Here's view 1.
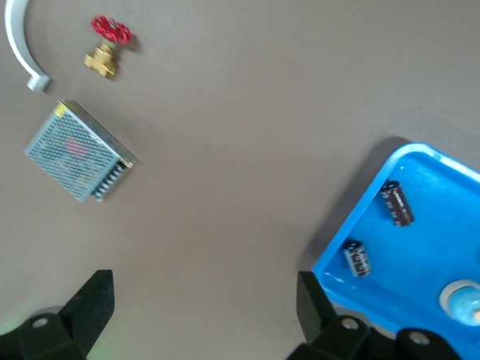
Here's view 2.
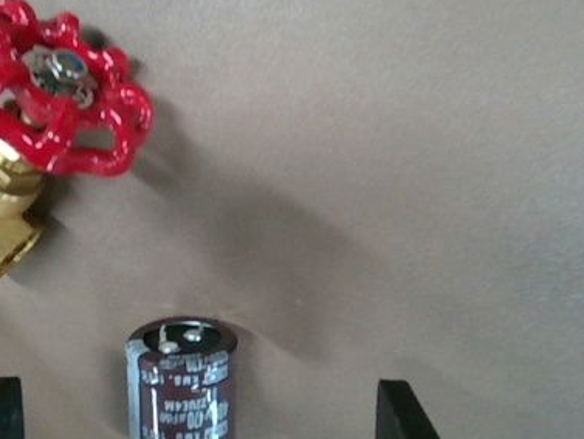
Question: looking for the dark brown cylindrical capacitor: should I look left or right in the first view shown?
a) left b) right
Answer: b

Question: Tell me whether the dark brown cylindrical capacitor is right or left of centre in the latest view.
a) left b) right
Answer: a

